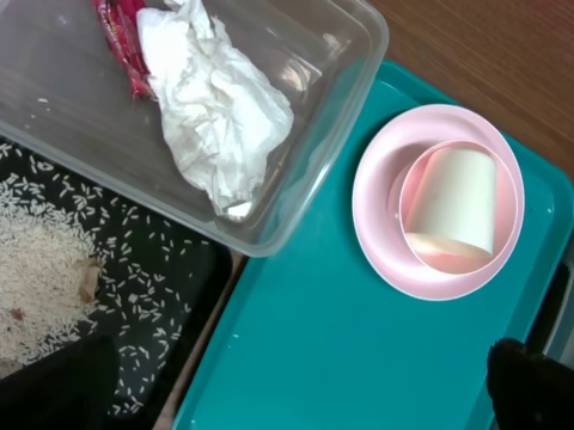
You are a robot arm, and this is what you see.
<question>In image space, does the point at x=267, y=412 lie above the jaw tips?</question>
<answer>no</answer>
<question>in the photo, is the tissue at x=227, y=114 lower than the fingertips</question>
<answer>no</answer>
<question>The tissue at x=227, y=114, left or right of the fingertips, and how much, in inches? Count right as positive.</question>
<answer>-2.4</answer>
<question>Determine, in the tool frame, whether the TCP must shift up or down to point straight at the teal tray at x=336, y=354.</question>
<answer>down</answer>
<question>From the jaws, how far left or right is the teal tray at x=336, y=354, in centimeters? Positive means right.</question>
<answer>+3.0</answer>
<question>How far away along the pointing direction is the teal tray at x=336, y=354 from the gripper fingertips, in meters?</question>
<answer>0.204</answer>
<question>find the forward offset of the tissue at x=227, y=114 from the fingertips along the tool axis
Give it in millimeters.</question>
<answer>234</answer>
